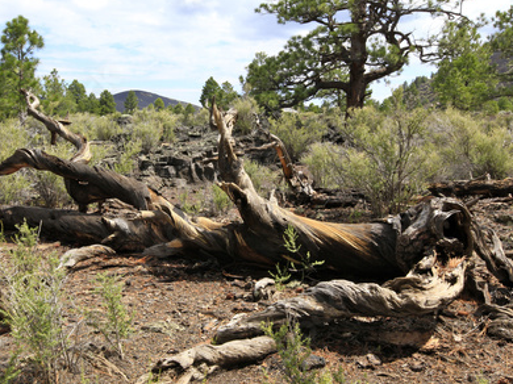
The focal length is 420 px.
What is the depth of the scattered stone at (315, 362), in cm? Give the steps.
Endpoints: (302, 365), (325, 360)
Real size ≈ 15.8 cm
Size in the image = √((325 - 302)² + (365 - 360)²) = 24 px
Distance = focal length · real size / size in the image = 420 · 15.8 / 24 = 276.5 cm
